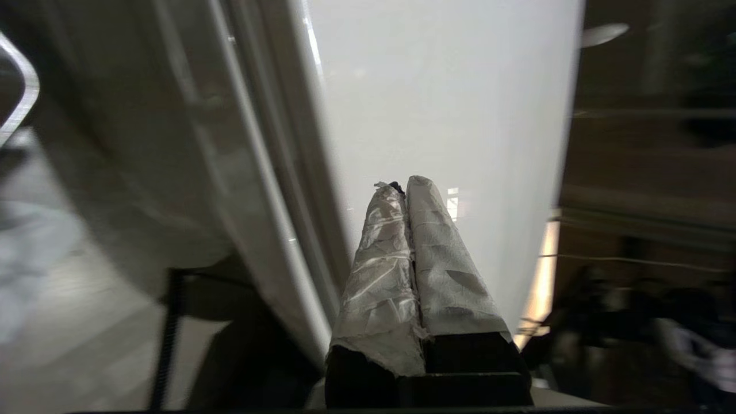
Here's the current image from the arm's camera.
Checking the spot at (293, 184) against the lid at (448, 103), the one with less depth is the spot at (293, 184).
